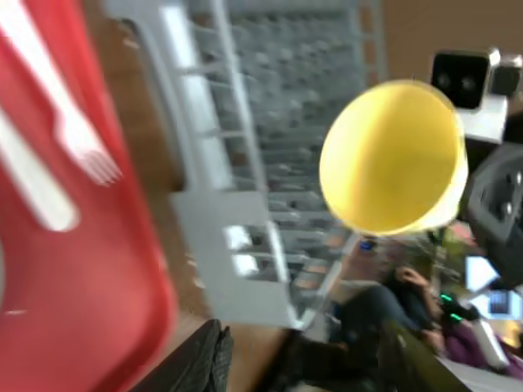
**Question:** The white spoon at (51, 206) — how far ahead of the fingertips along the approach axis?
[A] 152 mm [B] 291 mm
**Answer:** A

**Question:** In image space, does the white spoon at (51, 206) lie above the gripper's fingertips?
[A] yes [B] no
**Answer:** A

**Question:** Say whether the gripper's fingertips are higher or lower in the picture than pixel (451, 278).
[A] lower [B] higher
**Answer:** A

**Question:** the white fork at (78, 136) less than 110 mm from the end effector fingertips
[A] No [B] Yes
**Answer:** A

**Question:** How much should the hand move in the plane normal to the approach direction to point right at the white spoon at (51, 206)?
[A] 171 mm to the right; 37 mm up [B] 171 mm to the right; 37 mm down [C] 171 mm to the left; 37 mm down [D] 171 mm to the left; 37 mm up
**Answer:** C

